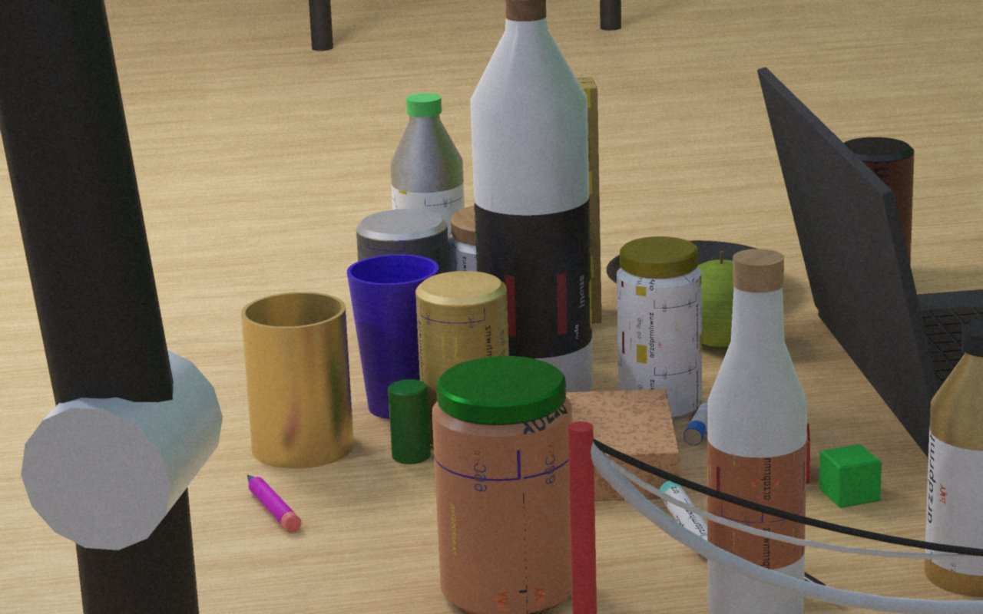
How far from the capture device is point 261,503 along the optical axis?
1526mm

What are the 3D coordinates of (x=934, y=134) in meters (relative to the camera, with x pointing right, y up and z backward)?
(0.476, 0.185, -2.348)

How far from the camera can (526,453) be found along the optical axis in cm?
132.0

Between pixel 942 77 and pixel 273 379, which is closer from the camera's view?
pixel 273 379

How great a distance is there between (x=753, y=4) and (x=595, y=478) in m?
1.584

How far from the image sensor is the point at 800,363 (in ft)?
5.727

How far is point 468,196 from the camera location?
7.210 feet

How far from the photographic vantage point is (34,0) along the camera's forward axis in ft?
3.631

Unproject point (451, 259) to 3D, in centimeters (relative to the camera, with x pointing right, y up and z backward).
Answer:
(-3.3, 3.9, -177.9)

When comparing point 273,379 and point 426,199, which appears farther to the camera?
point 426,199

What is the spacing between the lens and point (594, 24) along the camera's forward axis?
2.897 meters

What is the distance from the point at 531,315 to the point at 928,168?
2.387 feet

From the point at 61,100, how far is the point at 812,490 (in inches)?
25.27

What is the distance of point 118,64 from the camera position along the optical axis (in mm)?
2774

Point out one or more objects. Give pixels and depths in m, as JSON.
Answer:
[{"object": "battery", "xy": [697, 427], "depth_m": 1.599}, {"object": "marker", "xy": [274, 503], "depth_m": 1.506}]

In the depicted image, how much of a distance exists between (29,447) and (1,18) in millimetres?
233

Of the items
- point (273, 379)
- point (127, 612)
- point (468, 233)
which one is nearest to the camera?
point (127, 612)

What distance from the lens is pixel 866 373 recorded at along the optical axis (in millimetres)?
1705
